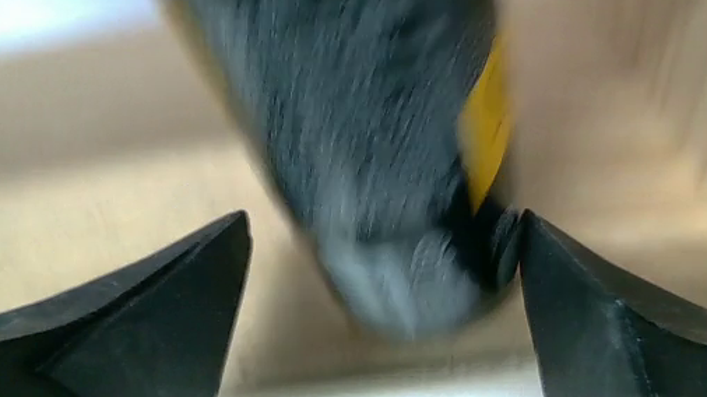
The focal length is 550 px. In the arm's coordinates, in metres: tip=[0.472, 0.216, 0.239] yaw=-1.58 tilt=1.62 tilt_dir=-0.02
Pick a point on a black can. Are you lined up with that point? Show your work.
Black can: at (348, 66)
Going straight down, the gripper lands at: (393, 263)
Gap right in the image ≈ 0.010 m (measured parallel to the ground, though from here the point appears left of the landing spot)
Gap up in the image ≈ -0.023 m (measured parallel to the ground, though from here the point appears above the landing spot)
Image right, in the arm's axes = (cos(yaw), sin(yaw)) = (cos(-1.58), sin(-1.58)) = (-0.009, -1.000)
Image up, in the arm's axes = (-sin(yaw), cos(yaw)) = (1.000, -0.009)
Move = gap right × image right + gap up × image up = 0.010 × (-0.009, -1.000) + (-0.023) × (1.000, -0.009) = (-0.023, -0.010) m
Target = tip + move = (0.472, 0.216) + (-0.023, -0.010) = (0.449, 0.206) m
Length of the move = √((-0.023)² + (-0.010)²) = 0.025 m
Lined up (within 0.02 m)? 0.025 ≥ 0.02, so no
